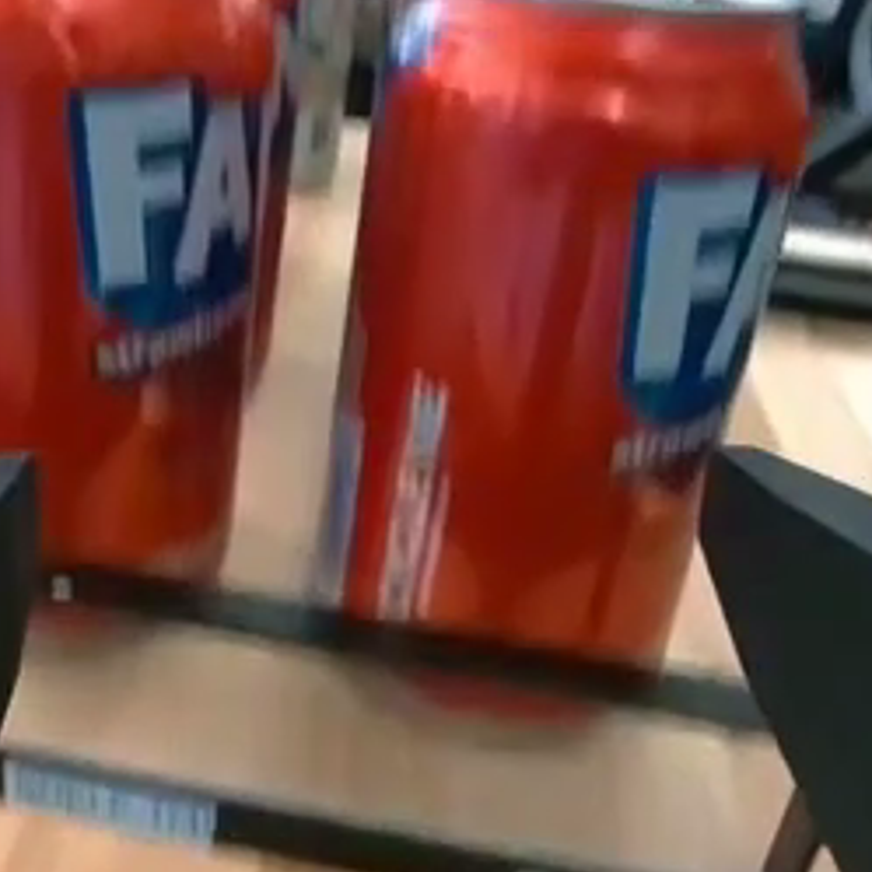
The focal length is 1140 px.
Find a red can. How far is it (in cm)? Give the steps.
Location: (558, 299)
Opposite edges: (358, 231), (753, 324)
Size in the image = √((753 − 358)² + (324 − 231)²) = 406 px
Actual size ≈ 6.0 cm
Distance = focal length × actual size ÷ size in the image = 1140 × 6.0 ÷ 406 = 16.8 cm
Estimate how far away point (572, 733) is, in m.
0.19
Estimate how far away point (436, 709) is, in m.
0.19
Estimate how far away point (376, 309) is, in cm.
17.7
